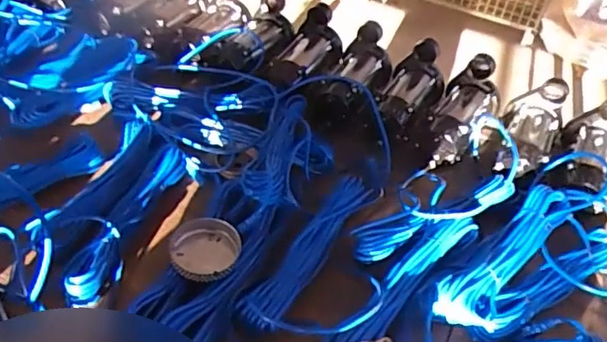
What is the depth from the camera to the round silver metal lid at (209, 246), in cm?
86.6
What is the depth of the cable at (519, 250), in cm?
91.1
